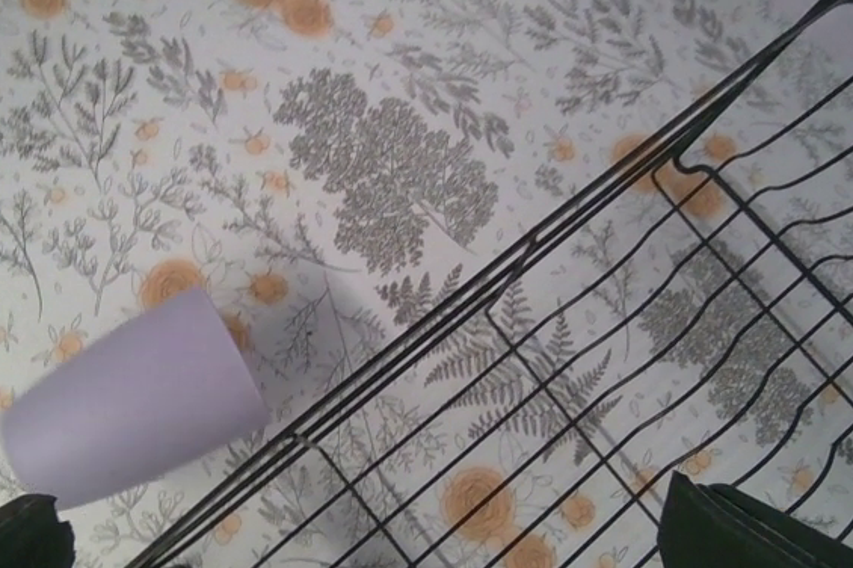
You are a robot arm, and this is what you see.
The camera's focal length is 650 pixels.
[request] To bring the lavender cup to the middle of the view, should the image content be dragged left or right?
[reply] right
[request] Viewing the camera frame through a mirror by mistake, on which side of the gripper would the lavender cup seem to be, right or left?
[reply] right
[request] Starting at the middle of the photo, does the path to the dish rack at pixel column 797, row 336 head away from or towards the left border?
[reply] away from
